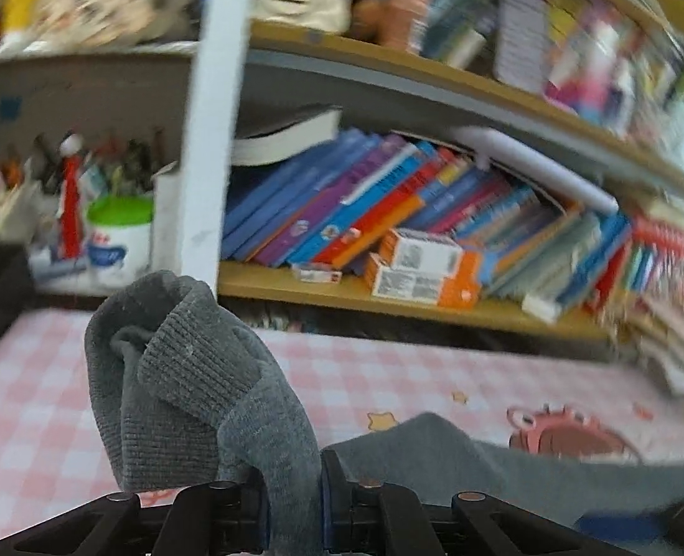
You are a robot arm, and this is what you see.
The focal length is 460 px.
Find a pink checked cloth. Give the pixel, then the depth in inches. (20, 420), 11.4 inches
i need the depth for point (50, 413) 12.1 inches
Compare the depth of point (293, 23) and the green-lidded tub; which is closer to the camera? Point (293, 23)
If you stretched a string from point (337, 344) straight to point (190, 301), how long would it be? 15.3 inches
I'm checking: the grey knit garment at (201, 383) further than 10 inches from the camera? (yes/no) No
